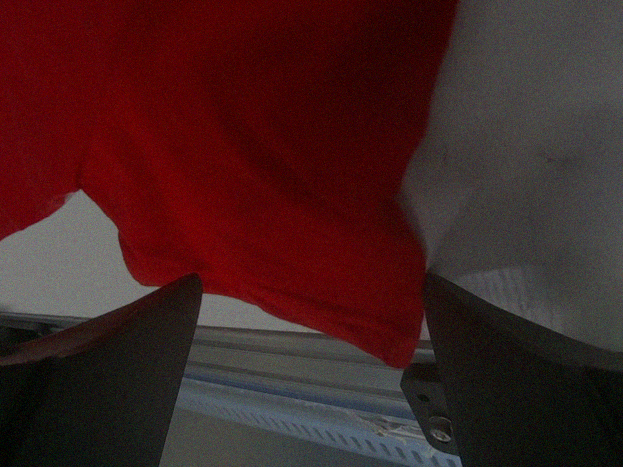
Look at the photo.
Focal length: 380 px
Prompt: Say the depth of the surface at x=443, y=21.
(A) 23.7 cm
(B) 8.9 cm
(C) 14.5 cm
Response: B

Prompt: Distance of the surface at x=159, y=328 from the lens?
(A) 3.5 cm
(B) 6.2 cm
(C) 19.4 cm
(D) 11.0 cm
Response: D

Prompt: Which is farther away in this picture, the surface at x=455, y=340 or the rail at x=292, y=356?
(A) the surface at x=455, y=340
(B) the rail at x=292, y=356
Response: B

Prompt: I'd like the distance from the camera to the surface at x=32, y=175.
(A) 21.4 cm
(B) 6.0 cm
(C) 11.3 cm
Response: A

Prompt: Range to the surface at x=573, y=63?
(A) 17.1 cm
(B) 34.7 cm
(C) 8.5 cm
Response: C

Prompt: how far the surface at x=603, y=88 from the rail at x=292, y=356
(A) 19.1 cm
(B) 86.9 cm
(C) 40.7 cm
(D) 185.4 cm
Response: A

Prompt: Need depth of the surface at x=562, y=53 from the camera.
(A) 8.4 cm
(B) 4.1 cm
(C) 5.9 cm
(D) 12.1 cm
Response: A

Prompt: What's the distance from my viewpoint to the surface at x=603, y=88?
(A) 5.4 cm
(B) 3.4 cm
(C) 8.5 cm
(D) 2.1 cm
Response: C

